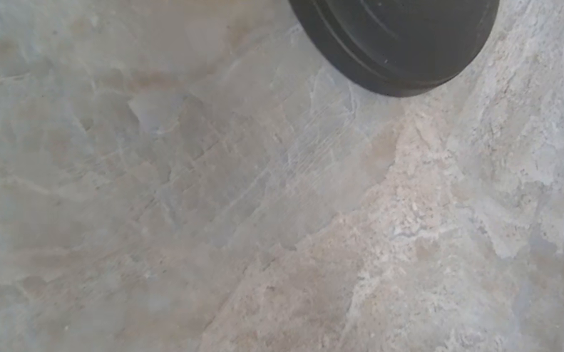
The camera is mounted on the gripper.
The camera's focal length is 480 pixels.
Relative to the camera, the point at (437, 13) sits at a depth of eight inches.
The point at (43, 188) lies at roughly five inches from the camera.
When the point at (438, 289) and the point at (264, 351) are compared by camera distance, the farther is the point at (438, 289).
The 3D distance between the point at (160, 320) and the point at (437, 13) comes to six inches.
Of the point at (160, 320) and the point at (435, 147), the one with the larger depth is the point at (435, 147).
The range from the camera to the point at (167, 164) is six inches.
